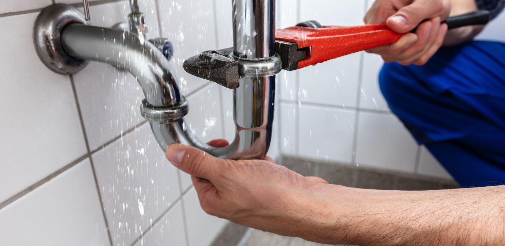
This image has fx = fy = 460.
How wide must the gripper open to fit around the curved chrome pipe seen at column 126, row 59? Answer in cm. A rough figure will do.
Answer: Just about 3 cm.
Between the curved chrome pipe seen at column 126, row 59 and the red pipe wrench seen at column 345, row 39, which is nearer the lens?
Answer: Looks like the curved chrome pipe.
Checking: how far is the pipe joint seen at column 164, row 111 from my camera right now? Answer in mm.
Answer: Close to 377 mm.
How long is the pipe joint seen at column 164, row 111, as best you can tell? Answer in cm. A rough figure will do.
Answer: It's 4 cm long.
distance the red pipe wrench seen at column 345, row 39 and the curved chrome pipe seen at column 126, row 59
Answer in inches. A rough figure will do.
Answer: About 8 in apart.
